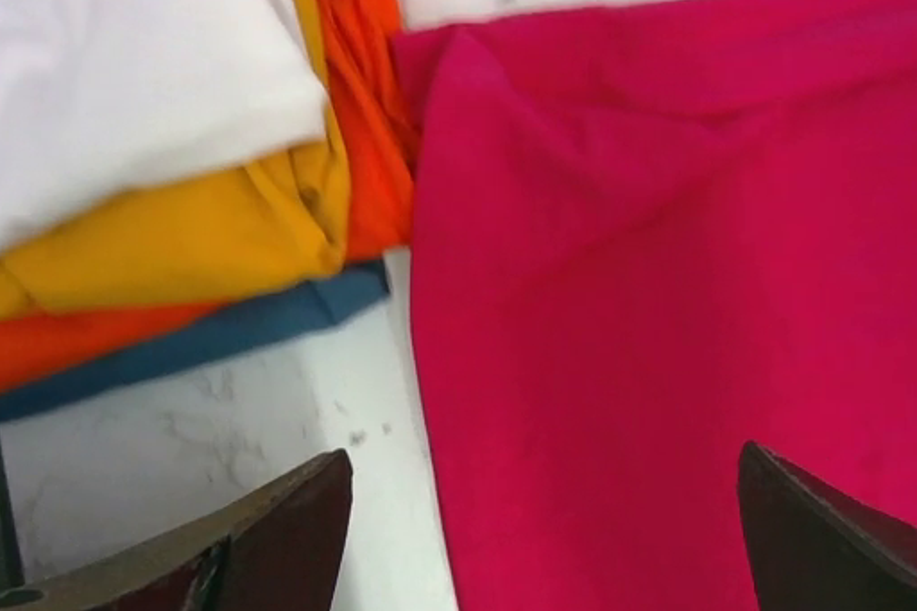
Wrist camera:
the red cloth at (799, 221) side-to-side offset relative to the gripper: 0.126 m right.
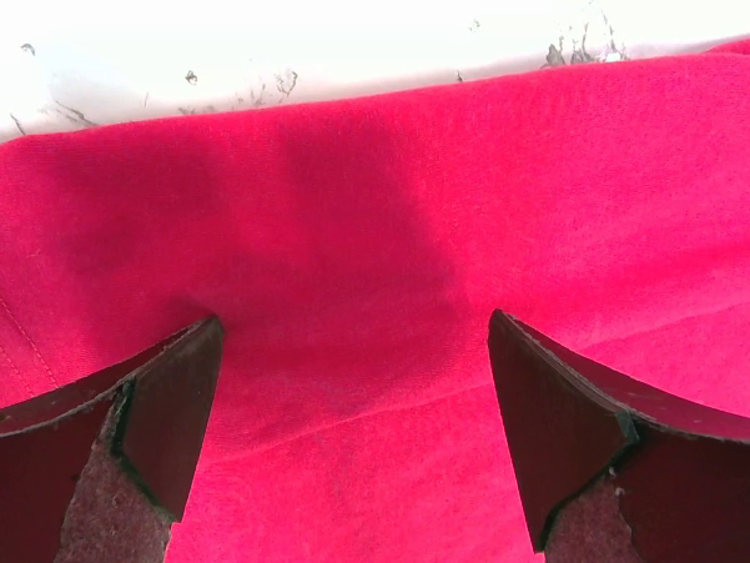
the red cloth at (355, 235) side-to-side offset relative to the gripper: 0.001 m right.
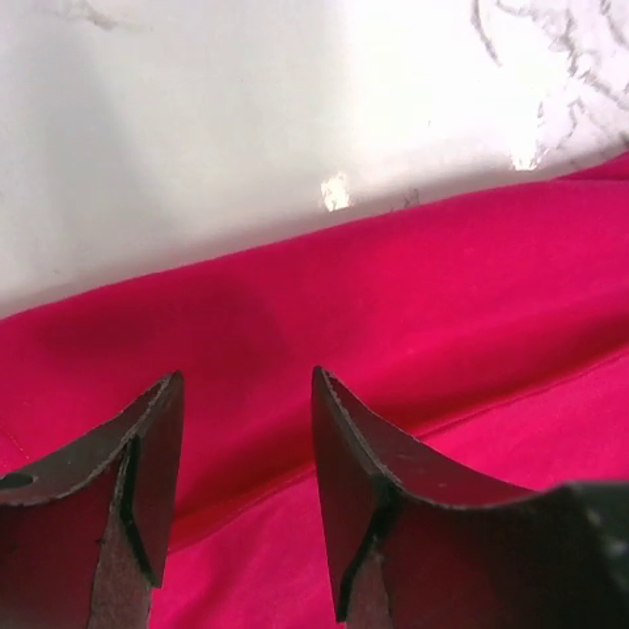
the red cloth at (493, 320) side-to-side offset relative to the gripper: 0.086 m right.
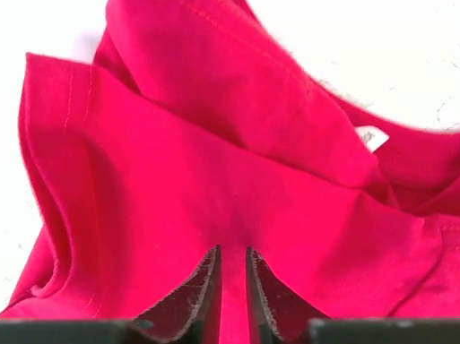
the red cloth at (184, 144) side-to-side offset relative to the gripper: 0.021 m left.
